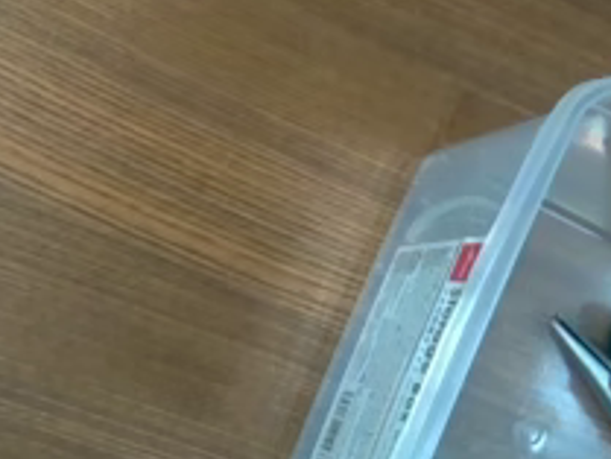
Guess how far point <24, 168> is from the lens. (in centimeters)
around 31 centimeters
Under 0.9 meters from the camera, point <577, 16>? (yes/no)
yes
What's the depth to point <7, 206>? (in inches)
around 12 inches
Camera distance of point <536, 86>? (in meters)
around 0.38 meters
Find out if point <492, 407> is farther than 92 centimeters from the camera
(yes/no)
no
